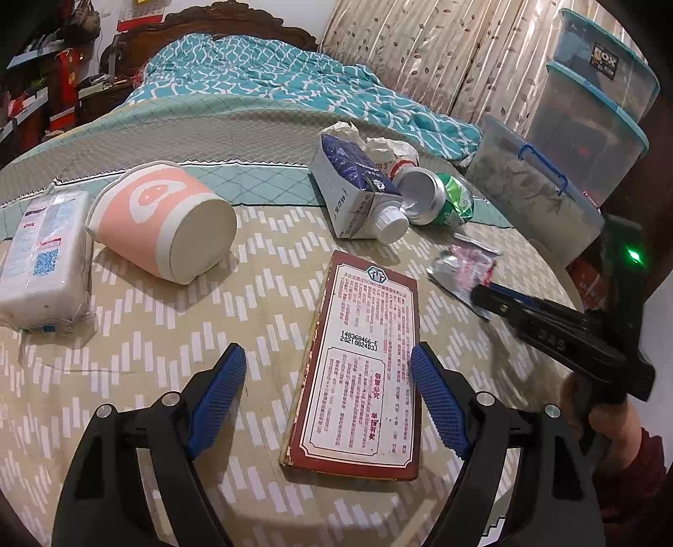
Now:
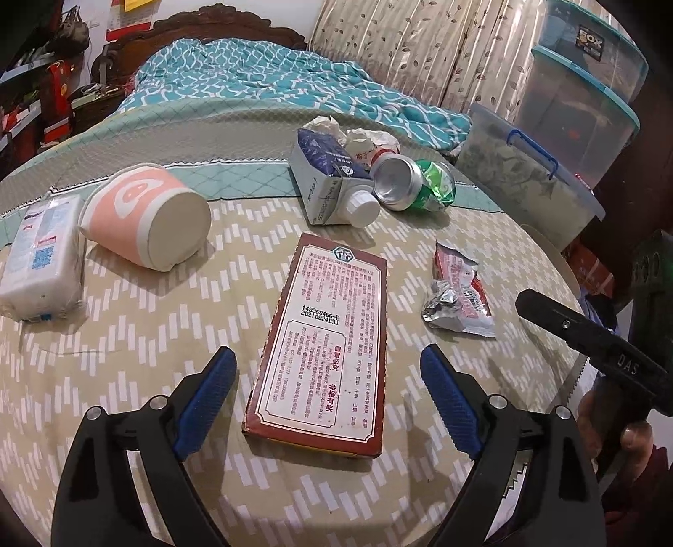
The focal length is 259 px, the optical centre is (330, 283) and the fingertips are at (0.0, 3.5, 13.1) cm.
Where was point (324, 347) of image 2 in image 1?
[364, 374]
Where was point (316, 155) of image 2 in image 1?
[345, 165]
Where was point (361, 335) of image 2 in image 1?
[399, 361]
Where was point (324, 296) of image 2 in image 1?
[362, 321]
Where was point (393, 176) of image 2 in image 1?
[415, 189]
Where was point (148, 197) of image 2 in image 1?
[170, 201]
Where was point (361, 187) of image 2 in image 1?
[391, 203]
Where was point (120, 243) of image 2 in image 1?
[136, 250]
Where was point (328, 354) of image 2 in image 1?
[369, 382]
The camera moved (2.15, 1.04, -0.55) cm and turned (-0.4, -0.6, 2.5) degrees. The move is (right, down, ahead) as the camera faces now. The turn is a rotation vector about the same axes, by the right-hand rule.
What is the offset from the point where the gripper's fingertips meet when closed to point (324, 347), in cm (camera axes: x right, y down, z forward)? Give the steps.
Same point in image 1: (364, 374)
Lens distortion: small
Corrected for the turn = (364, 374) rotated by (0.4, 0.6, -2.5) degrees = (371, 370)
Shift in x = 371 - 324 = 47 px
Pixels from centre = 371 - 330 = 41 px
Depth = (focal length * move right - pixels from centre * move ahead) / shift = (259 * 2.15 - 41 * (-0.55)) / 47 = (556.85 - (-22.55)) / 47 = 579.4 / 47 = 12.3 cm
Right of the camera = (x - centre x) * depth / focal length = (324 - 330) * 12.3 / 259 = -0.3 cm
Down from the camera = (y - centre y) * depth / focal length = (347 - 283) * 12.3 / 259 = 3.0 cm
Offset = (right, down, depth) - fingertips = (-0.3, 3.0, 12.3) - (0.0, 3.5, 13.1) = (-0.3, -0.5, -0.8) cm
Between the fingers? yes
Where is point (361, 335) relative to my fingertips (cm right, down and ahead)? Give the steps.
Same point in image 1: (399, 361)
Lens distortion: small
Corrected for the turn = (399, 361) rotated by (0.4, 0.6, -2.5) degrees = (405, 356)
Shift in x = 405 - 361 = 44 px
Pixels from centre = 405 - 330 = 75 px
Depth = (focal length * move right - pixels from centre * move ahead) / shift = (259 * 2.15 - 75 * (-0.55)) / 44 = (556.85 - (-41.25)) / 44 = 598.1 / 44 = 13.6 cm
Right of the camera = (x - centre x) * depth / focal length = (361 - 330) * 13.6 / 259 = 1.6 cm
Down from the camera = (y - centre y) * depth / focal length = (335 - 283) * 13.6 / 259 = 2.7 cm
Offset = (right, down, depth) - fingertips = (1.6, 2.7, 13.6) - (0.0, 3.5, 13.1) = (1.6, -0.8, 0.5) cm
Between the fingers? maybe
